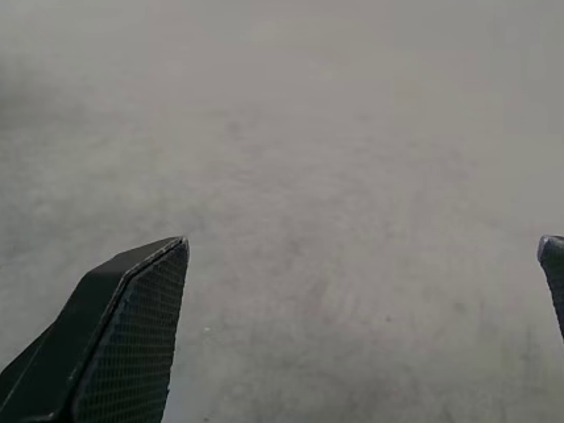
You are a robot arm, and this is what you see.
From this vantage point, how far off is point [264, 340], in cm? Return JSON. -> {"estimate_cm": 16.6}
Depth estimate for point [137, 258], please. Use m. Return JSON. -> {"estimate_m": 0.085}
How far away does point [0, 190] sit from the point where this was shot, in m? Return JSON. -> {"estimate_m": 0.223}
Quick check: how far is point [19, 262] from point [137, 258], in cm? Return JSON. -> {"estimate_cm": 13.2}
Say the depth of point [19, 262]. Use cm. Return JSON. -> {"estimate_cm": 19.4}
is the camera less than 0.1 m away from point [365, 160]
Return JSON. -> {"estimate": false}
